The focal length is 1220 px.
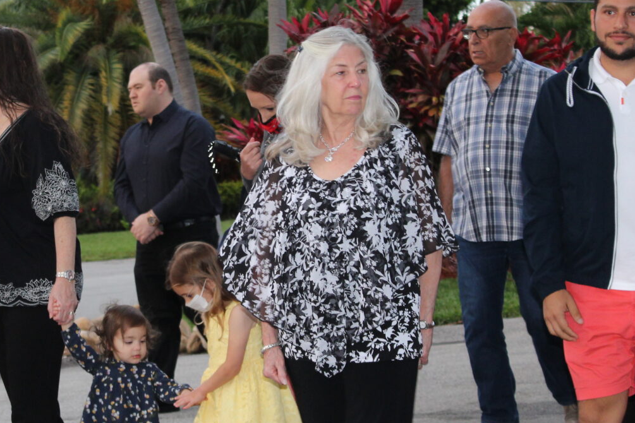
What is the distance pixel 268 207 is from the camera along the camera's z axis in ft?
13.1

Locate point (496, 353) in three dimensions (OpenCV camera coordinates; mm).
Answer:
(955, 762, 6654)

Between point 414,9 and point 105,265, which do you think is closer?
point 414,9

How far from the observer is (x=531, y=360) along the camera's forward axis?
9.21 meters

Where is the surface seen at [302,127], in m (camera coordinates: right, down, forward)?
(-0.05, -0.27, 3.92)

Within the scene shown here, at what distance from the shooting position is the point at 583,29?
38.9 meters

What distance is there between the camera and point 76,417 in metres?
7.99

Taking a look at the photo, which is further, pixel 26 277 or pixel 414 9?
pixel 414 9

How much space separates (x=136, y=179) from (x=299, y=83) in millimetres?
3873

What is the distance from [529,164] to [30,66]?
210 cm

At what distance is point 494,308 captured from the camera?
6.60 m

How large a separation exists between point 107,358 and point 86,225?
83.3 ft

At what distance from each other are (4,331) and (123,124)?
979 inches

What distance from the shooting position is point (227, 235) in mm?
4126

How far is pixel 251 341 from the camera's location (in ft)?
16.4

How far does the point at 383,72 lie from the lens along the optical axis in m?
12.6

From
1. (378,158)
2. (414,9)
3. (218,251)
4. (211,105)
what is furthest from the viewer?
(211,105)

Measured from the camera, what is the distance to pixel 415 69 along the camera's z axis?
12.2 meters

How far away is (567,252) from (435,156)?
878 centimetres

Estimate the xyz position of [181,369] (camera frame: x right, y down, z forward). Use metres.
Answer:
(-1.09, 1.27, 9.68)

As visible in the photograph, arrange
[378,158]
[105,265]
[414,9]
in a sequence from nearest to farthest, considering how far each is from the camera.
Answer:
[378,158] < [414,9] < [105,265]

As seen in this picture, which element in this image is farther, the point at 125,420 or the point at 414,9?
the point at 414,9

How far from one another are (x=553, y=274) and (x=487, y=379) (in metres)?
2.25
